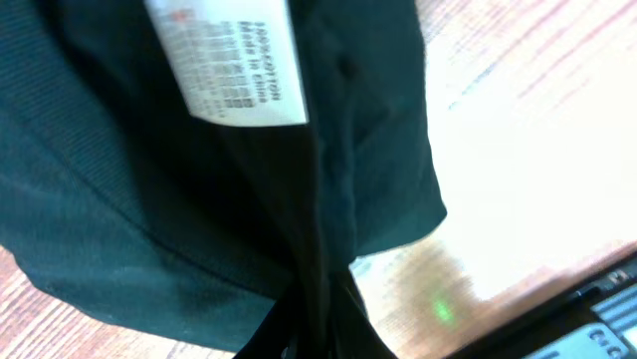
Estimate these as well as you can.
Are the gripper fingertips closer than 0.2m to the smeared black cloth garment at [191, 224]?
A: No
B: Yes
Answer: B
